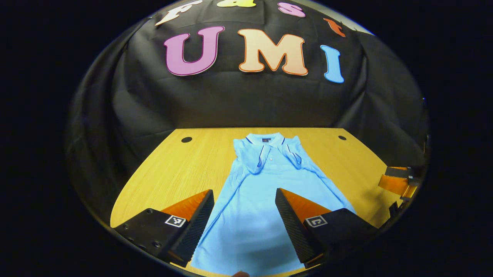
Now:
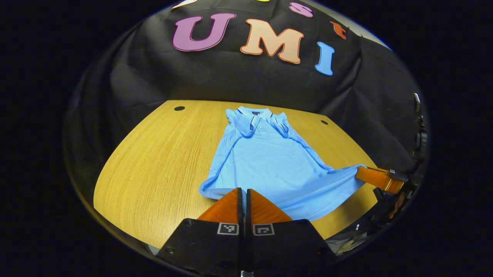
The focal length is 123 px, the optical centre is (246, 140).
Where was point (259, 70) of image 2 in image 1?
[264, 89]
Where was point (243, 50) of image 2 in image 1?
[242, 68]
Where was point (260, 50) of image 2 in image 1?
[261, 66]
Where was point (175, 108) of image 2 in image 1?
[182, 140]
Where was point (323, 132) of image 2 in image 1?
[341, 152]
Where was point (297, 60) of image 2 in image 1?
[304, 72]
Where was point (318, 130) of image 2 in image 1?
[335, 149]
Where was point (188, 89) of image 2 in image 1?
[194, 117]
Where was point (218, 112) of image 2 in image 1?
[226, 142]
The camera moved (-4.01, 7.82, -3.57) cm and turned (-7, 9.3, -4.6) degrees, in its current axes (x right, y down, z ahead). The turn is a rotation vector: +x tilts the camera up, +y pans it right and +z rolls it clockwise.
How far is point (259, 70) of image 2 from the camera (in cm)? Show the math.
Match in image 1: (264, 89)
Lens distortion: too large to triangulate
Depth by eye ≈ 52.9 cm
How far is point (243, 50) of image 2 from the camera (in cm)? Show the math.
Match in image 1: (242, 68)
Lens distortion: too large to triangulate
Depth by eye ≈ 43.8 cm
